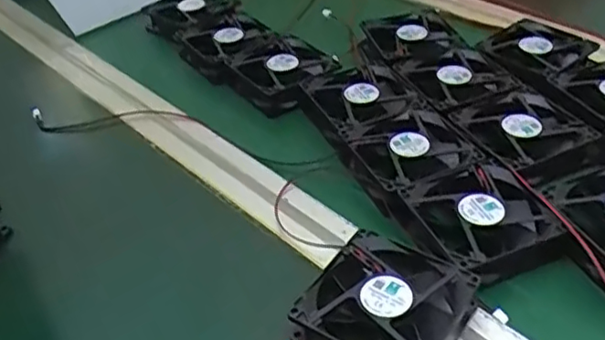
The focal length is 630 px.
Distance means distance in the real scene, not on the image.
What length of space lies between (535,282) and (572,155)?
121 mm

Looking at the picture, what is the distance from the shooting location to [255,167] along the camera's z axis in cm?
54.6

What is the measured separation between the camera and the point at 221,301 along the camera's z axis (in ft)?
1.995

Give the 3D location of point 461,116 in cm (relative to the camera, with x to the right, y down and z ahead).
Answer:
(12.3, -4.1, 48.2)

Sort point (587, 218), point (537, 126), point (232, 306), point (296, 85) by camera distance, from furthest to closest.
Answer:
point (232, 306) > point (296, 85) > point (537, 126) > point (587, 218)

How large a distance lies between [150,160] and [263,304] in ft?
0.652

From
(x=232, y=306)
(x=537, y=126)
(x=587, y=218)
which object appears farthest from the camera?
(x=232, y=306)

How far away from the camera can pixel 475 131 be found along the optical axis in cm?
47.0

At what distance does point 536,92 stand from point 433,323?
23.6 cm

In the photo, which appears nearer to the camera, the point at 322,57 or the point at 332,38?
the point at 322,57

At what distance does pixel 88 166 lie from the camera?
0.572m

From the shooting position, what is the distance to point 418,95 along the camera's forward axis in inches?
19.98

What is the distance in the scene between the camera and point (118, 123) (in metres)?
0.544

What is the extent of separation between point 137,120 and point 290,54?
149 mm

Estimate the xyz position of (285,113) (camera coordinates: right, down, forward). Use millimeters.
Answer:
(-15, -50, 553)

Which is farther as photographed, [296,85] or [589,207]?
[296,85]

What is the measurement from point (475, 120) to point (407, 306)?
19.5 cm

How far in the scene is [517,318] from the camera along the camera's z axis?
36.5 centimetres

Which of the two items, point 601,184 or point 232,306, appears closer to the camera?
point 601,184

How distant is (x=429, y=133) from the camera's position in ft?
1.542

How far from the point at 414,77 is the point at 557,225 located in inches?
7.82

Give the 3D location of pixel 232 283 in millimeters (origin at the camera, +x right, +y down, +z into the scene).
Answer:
(-68, 110, 604)

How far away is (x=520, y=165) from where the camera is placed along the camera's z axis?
42.3 centimetres
